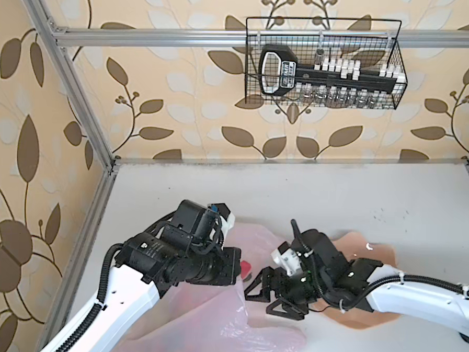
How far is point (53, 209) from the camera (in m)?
0.986
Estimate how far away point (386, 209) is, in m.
1.109
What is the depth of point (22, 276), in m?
0.856
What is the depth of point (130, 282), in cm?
49.2
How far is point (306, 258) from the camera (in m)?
0.654
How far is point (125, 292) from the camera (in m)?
0.479
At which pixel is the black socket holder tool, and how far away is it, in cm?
(280, 71), 85.2 cm
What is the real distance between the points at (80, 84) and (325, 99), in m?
0.671
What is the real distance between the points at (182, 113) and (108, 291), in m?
0.744
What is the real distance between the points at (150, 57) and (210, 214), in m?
0.592
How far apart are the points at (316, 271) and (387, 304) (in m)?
0.130
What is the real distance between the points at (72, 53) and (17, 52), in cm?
15.3
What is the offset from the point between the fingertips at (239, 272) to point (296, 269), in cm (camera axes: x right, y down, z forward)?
11.4, -0.2, 2.2
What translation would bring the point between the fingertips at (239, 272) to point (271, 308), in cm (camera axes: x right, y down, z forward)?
6.4, 8.9, 6.1
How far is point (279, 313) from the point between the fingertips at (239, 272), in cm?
12.9
